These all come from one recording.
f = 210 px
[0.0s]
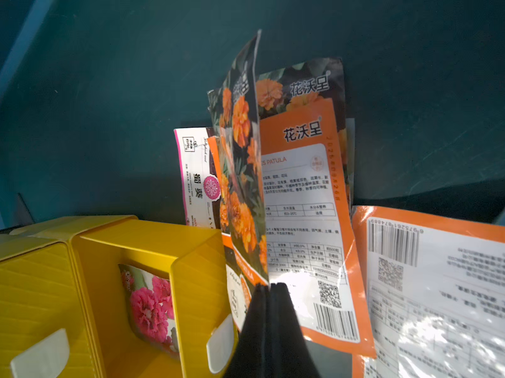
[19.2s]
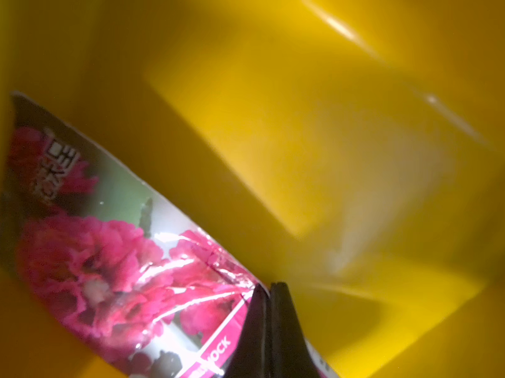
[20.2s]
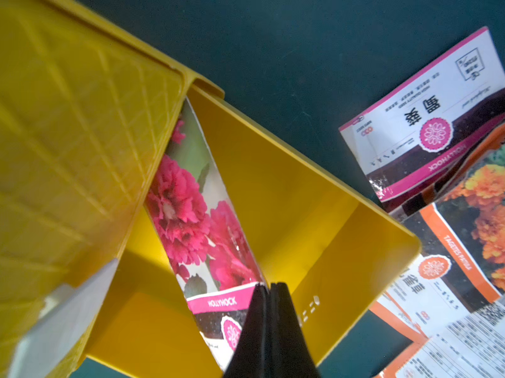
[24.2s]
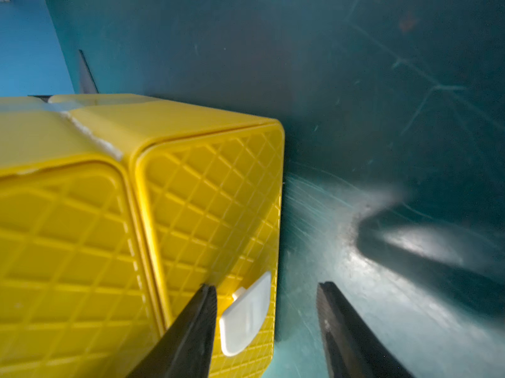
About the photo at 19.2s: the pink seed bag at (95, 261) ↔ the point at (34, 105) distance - 6 cm.
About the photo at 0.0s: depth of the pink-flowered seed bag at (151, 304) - 30 cm.
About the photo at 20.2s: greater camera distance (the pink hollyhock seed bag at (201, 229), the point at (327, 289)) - The point at (327, 289).
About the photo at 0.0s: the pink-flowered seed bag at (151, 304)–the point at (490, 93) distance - 38 cm.
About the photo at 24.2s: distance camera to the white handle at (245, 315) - 11 cm.
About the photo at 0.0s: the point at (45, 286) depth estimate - 21 cm.
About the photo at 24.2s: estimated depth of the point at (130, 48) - 22 cm.
